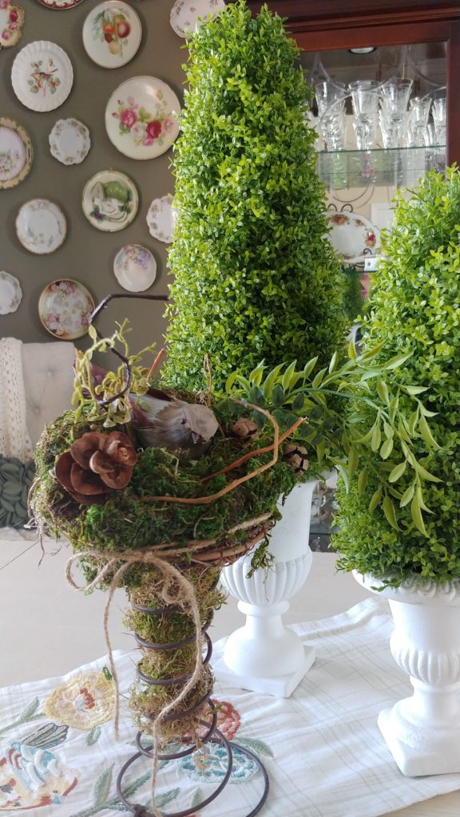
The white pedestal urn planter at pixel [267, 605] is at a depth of 101.4 cm.
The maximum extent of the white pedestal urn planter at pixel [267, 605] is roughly 19.9 cm.
